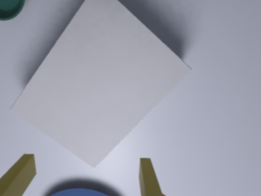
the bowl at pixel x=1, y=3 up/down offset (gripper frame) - up: 15 centimeters
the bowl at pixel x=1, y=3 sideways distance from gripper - left: 15 centimeters
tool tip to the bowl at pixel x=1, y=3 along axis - 17 centimeters
